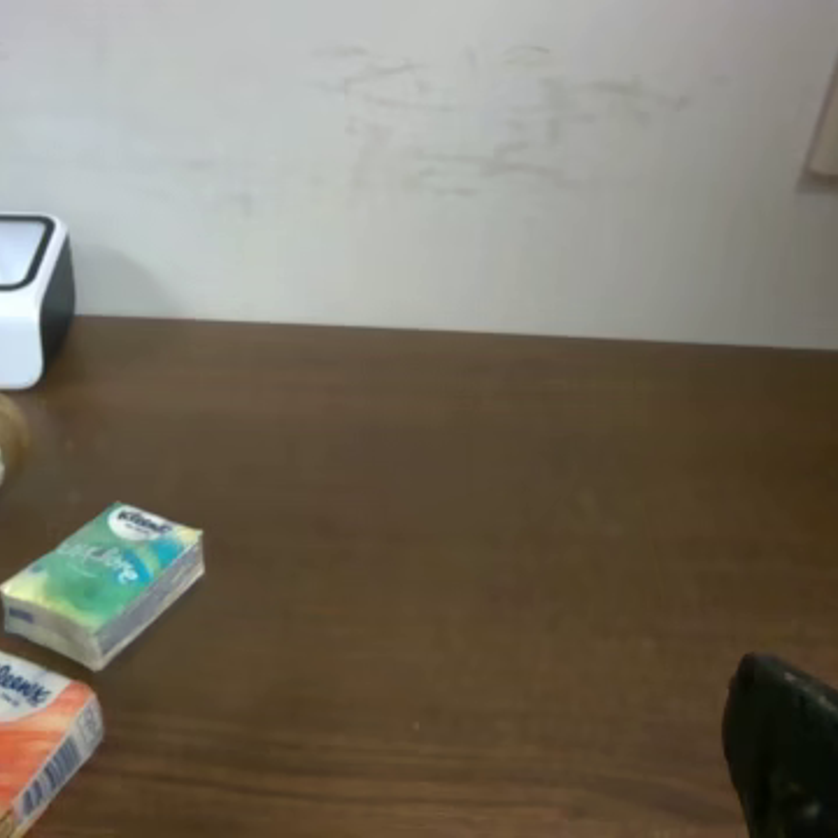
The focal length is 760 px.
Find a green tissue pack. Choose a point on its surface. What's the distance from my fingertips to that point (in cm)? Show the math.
Where the fingertips would meet: pixel (336, 693), depth ≈ 9.5 cm
Green tissue pack: pixel (82, 601), depth ≈ 30.4 cm
Ahead = object depth - fingertip depth = 30.4 - 9.5 = 20.9 cm
Right of the fingertips ≈ -10.3 cm
Down from the fingertips ≈ 4.0 cm
Straight-line distance = √(ahead² + right² + down²) = √(20.9² + (-10.3)² + 4.0²) = 23.6 cm
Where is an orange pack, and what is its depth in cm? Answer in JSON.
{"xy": [36, 711], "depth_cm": 26.3}
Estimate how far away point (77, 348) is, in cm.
57.9
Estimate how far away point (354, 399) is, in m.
0.523
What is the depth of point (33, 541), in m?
0.378
